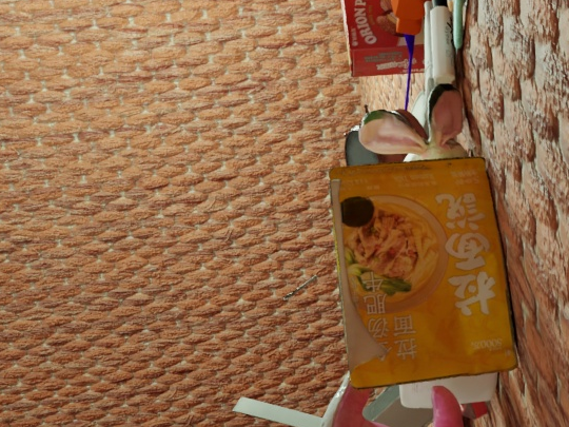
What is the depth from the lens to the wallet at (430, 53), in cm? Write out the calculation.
Edge pixels: (430, 0), (430, 94)
Actual size across the view ~ 11.2 cm
Size in the image = 94 - 0 = 94 px
Focal length ~ 970 px
Depth = focal length * actual size / size in the image = 970 * 11.2 / 94 = 115.6 cm
